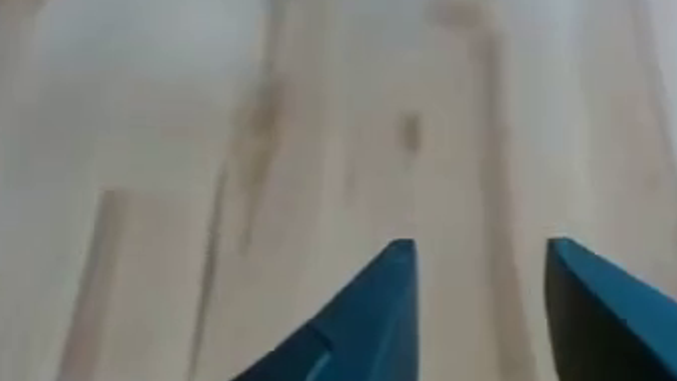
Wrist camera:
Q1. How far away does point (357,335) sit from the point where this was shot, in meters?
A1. 0.07 meters

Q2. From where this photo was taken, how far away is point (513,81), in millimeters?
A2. 330 millimeters

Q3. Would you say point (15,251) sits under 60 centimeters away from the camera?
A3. yes

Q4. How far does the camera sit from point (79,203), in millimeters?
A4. 274 millimeters

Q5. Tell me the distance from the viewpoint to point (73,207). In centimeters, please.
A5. 27 centimeters

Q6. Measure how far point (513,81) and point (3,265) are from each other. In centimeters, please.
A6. 24 centimeters

